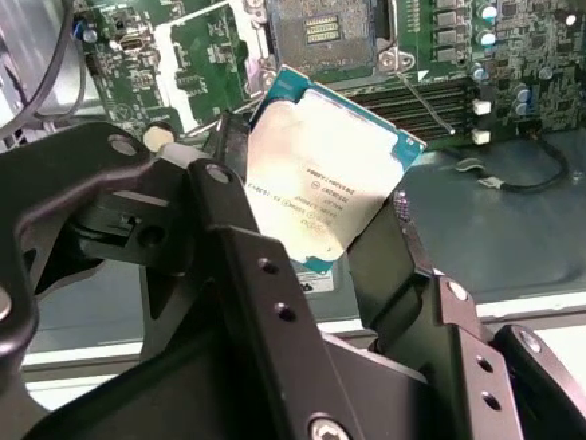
* **Euclidean distance the surface at (262, 353) to the surface at (563, 377) (millimeters):** 68
* **the surface at (435, 120) compared to the surface at (405, 327), nearer:** surface at (405, 327)
* **distance the surface at (435, 120) to the surface at (394, 232) (millimeters):** 217
* **farther from viewpoint the surface at (350, 160) vs the surface at (563, 377):** surface at (350, 160)
* **camera range to the surface at (122, 134) (millimeters):** 106
* **viewer distance to the surface at (394, 232) (millimeters):** 140
* **the surface at (262, 353) z distance from camera (millimeters):** 71
* **Euclidean distance the surface at (405, 327) to the surface at (350, 160) (millimeters):** 49
